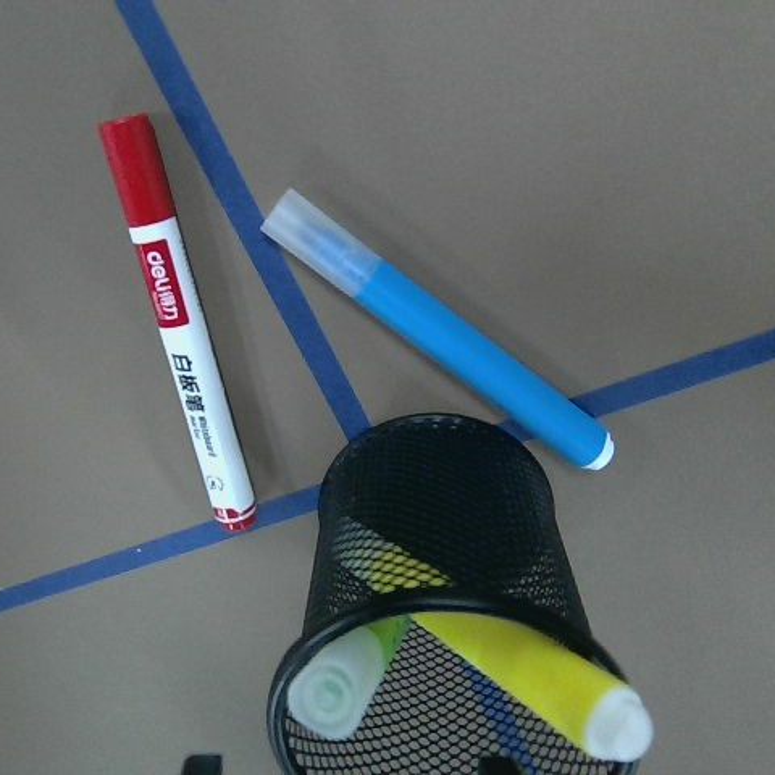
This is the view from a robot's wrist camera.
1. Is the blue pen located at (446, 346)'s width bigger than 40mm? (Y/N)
N
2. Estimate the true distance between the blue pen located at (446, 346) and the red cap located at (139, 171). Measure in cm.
10.6cm
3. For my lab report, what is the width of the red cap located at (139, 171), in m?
0.015m
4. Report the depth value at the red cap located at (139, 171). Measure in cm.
21.9cm
